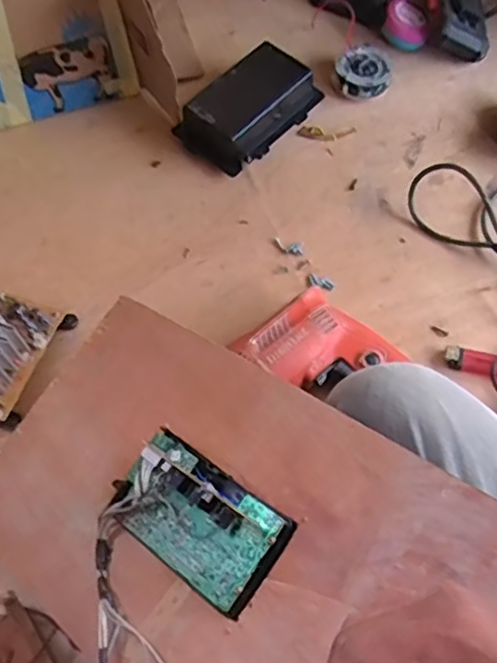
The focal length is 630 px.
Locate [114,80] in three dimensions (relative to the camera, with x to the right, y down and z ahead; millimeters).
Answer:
(-159, -298, 760)

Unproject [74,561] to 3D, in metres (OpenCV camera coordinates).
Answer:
(-0.138, 0.182, 0.495)

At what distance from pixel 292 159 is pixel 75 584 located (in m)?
0.509

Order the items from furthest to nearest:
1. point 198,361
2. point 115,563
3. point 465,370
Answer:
point 465,370 > point 198,361 > point 115,563

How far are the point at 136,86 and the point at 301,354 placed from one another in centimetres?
41.4

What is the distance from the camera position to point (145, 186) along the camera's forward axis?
728 mm

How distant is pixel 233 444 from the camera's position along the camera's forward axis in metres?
0.490

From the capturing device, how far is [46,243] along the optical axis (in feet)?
2.287

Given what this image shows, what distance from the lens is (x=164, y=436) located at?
508mm

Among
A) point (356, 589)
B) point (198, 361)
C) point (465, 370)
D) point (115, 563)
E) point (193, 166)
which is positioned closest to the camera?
point (356, 589)

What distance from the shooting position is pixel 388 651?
25.6 cm

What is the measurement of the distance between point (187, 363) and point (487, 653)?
352 mm

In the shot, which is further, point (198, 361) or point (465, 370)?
point (465, 370)

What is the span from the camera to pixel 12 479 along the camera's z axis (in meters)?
0.562

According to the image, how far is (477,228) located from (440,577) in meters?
0.416

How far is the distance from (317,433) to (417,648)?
0.224 m

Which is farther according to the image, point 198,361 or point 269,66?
point 269,66

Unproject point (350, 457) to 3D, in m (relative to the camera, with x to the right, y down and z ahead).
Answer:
(0.074, 0.091, 0.448)

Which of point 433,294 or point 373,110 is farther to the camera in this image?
point 373,110

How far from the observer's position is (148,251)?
69.3cm

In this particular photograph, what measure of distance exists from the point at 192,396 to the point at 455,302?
1.005ft

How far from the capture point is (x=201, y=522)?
45.7 cm

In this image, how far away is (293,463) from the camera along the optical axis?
0.463 meters
